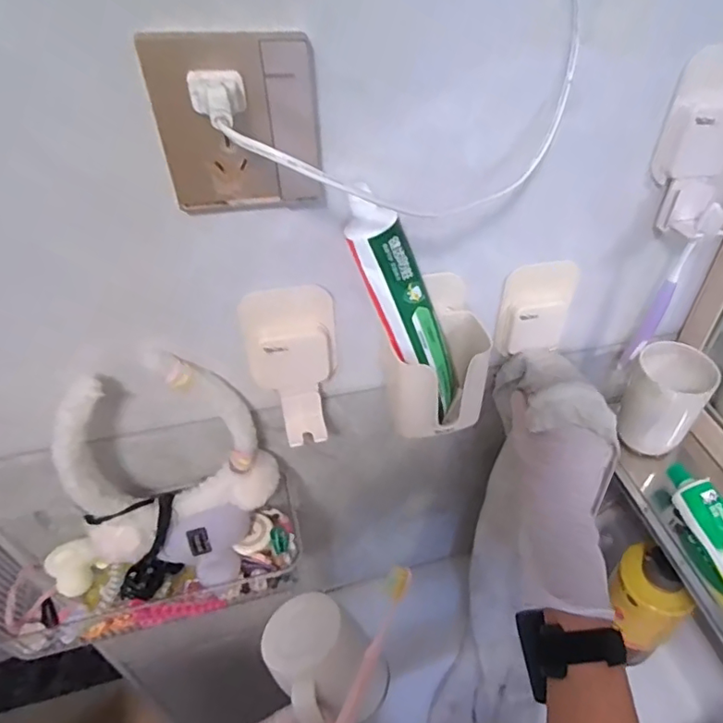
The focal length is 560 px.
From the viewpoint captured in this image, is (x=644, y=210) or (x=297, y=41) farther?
(x=644, y=210)

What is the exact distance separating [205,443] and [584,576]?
336 mm

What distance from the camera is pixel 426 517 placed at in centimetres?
67.0

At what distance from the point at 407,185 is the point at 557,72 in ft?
0.38

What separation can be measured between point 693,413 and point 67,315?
0.53m

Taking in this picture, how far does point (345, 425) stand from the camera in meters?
0.52

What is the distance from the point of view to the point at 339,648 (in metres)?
0.45

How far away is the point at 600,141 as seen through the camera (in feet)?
1.30

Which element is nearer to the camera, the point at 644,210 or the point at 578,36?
the point at 578,36

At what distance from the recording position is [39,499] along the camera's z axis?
50.3cm

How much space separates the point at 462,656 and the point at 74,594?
43.7 centimetres

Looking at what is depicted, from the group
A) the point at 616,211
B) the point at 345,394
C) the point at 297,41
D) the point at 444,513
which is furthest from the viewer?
the point at 444,513

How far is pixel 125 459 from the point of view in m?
0.49

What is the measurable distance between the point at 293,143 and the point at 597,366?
38.4cm

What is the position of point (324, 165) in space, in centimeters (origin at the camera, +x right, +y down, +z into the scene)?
(-2.0, -12.1, 37.3)

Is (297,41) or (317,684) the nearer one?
(297,41)

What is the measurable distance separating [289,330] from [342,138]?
141 mm

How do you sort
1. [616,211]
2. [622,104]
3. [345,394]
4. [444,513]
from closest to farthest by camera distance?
1. [622,104]
2. [616,211]
3. [345,394]
4. [444,513]

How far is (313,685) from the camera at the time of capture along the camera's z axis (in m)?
0.43

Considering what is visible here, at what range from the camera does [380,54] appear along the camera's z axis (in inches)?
13.58

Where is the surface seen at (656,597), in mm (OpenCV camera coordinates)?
(307, 246, 527)

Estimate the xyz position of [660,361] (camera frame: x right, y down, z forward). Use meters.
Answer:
(0.297, 0.000, 0.524)

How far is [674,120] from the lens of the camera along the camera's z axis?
0.39 m
